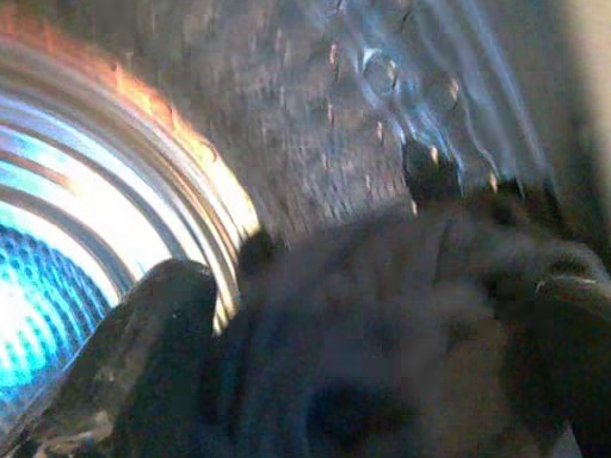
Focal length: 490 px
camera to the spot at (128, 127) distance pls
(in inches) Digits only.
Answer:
18.1
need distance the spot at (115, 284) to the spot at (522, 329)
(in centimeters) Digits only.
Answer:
43.2
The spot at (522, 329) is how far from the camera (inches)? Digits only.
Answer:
3.8
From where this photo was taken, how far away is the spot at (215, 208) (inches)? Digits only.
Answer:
19.0
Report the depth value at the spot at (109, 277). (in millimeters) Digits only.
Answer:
465
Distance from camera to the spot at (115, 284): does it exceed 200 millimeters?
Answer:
Yes
